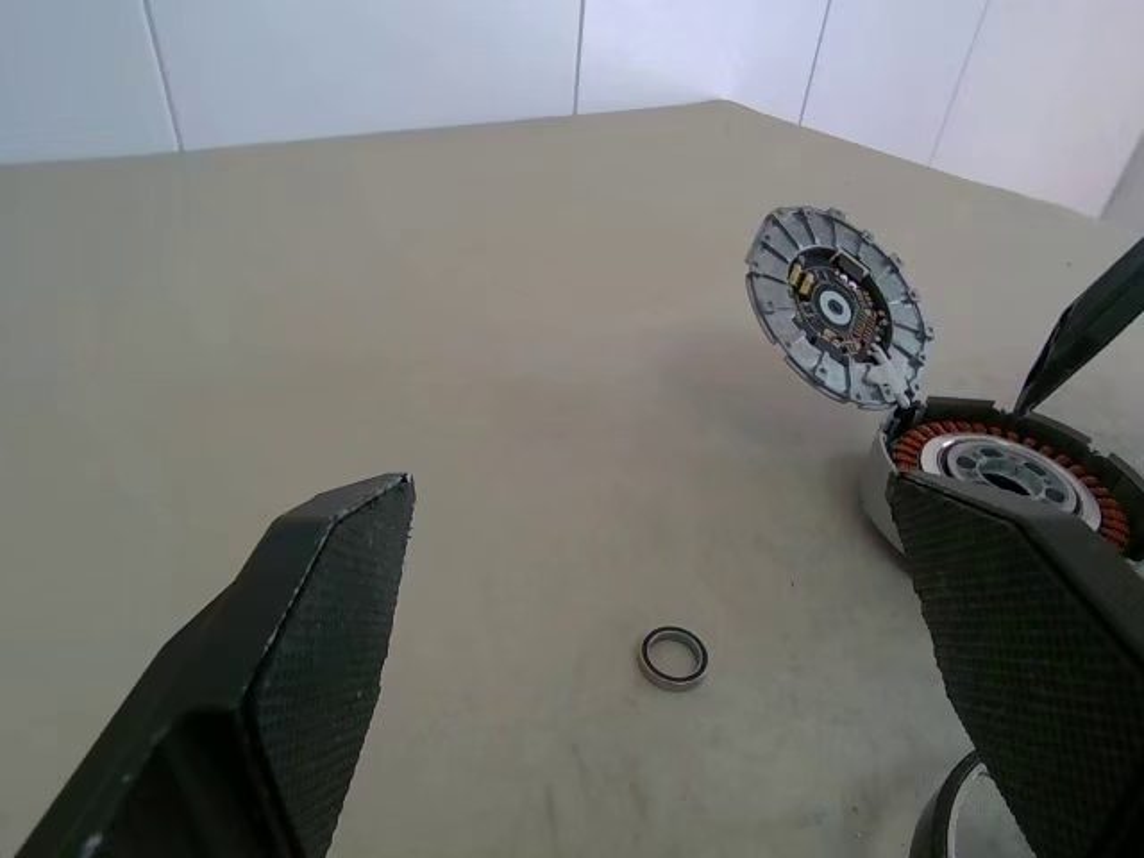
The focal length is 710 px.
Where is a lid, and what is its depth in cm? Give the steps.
Location: (832, 295)
Endpoints: (755, 240), (921, 375)
Span in the image = √((921 − 755)² + (375 − 240)²) = 214 px
Actual span ≈ 8.6 cm
Depth = focal length × actual span ÷ span in the image = 710 × 8.6 ÷ 214 = 28.5 cm
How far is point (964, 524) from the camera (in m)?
0.083
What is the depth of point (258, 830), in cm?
6.2
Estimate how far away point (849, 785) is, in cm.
17.7
